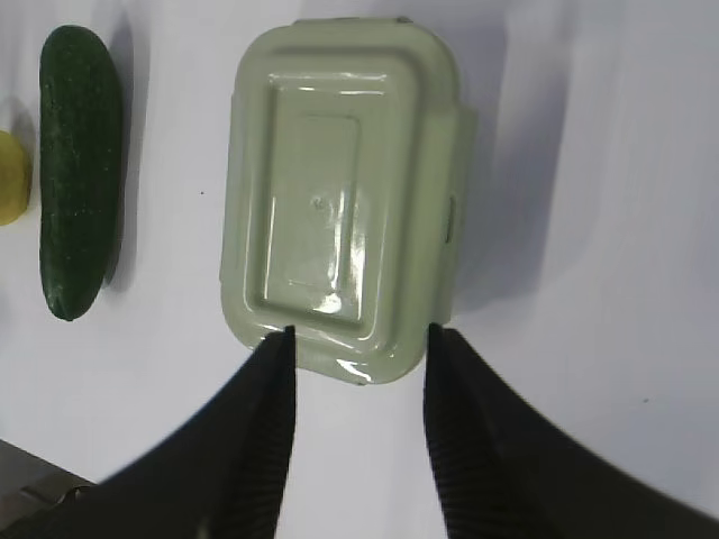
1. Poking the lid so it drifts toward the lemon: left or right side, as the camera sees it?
right
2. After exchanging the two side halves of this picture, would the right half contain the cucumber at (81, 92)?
yes
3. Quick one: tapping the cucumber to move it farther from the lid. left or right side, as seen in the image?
right
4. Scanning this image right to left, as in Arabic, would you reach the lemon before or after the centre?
after
